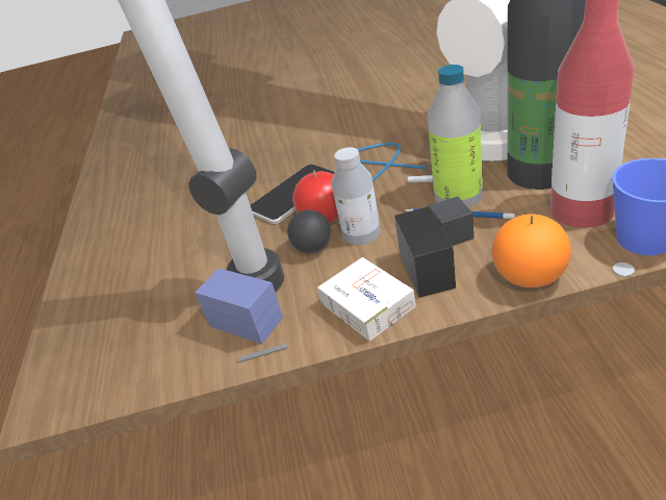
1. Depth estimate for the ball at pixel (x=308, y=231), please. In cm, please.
Its depth is about 74.5 centimeters.
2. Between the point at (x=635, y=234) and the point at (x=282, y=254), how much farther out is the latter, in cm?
My estimate is 13.6 centimeters.
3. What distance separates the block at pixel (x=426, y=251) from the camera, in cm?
Roughly 64.7 centimeters.
